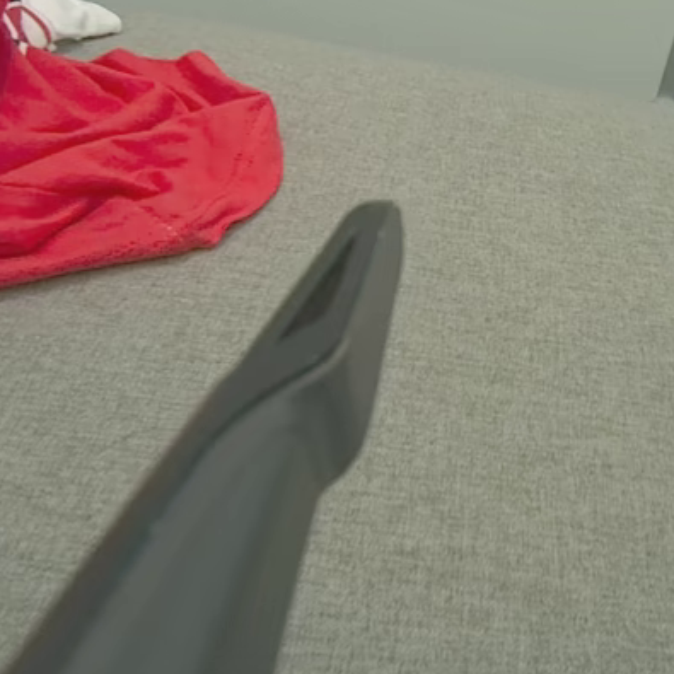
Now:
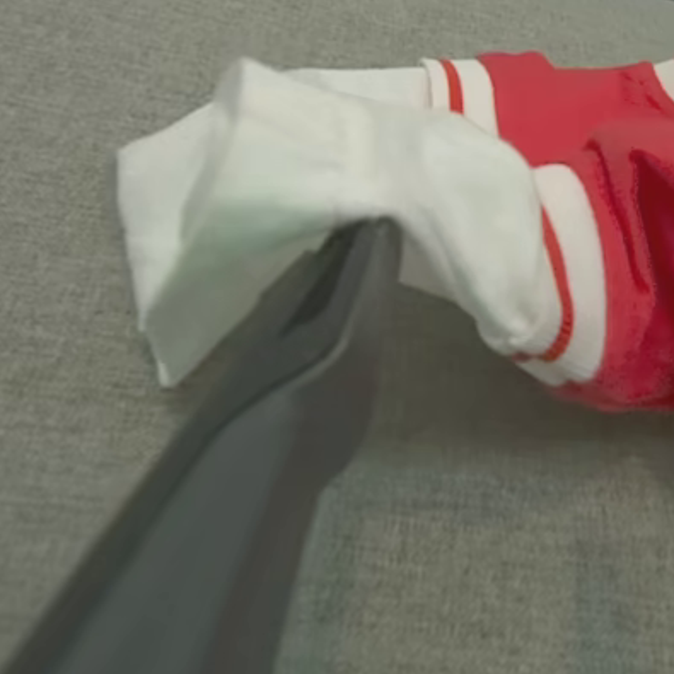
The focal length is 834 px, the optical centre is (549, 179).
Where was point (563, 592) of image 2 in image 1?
[622, 384]
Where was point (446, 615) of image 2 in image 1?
[558, 388]
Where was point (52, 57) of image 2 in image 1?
[307, 143]
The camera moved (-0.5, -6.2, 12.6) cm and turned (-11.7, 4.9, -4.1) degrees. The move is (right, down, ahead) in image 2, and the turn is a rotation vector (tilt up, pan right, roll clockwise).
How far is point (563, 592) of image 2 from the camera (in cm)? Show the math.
In image 1: (622, 384)
Lens distortion: small
Corrected for the turn = (622, 384) rotated by (11.7, -4.9, 4.1) degrees = (541, 211)
Disparity in y = 211 - 592 = -381 px
Pixels from centre = 211 - 179 = 32 px
Depth = (focal length * move down - pixels from centre * move ahead) / disparity = (834 * (-6.2) - 32 * 12.6) / (-381) = (-5170.8 - 403.2) / (-381) = -5574 / (-381) = 14.6 cm
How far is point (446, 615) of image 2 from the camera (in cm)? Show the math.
In image 1: (558, 388)
Lens distortion: too large to triangulate
Depth by eye: about 13.7 cm
